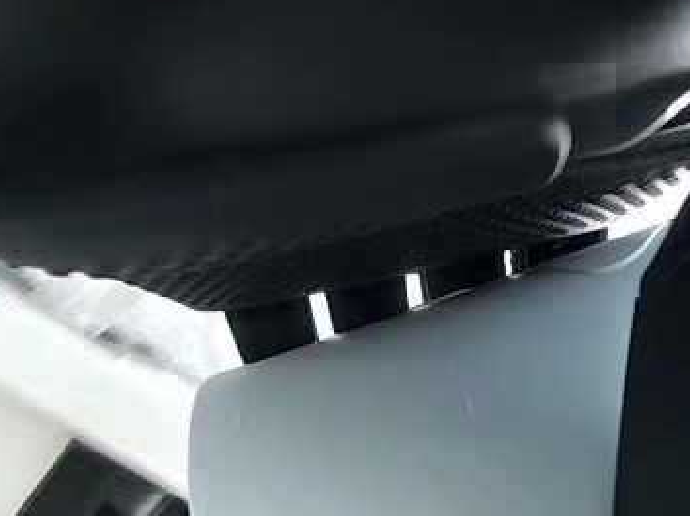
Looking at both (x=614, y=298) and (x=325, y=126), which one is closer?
(x=325, y=126)

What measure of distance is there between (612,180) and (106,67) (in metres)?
0.059

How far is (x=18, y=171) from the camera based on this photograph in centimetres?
6.3

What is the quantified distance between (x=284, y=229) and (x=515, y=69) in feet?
0.102

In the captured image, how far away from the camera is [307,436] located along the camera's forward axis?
0.085 m

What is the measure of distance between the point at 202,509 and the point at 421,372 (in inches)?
1.46

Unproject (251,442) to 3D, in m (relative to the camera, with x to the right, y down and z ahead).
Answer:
(-0.014, 0.027, 0.085)

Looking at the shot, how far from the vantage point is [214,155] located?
64 millimetres

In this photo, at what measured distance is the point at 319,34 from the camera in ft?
0.186

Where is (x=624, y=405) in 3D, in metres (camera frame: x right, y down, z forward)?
(0.039, 0.021, 0.079)

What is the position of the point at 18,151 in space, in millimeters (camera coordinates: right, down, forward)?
(-32, -10, 62)

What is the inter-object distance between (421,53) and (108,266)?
44 mm

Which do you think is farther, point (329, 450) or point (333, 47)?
point (329, 450)

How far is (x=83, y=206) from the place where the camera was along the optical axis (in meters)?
0.066

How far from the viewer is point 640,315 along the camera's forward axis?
79 millimetres

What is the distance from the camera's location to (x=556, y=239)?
0.085 metres

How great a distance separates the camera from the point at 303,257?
78 millimetres

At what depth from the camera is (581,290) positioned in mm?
87

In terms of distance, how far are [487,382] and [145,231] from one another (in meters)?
0.050

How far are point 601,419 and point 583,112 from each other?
4.3 cm
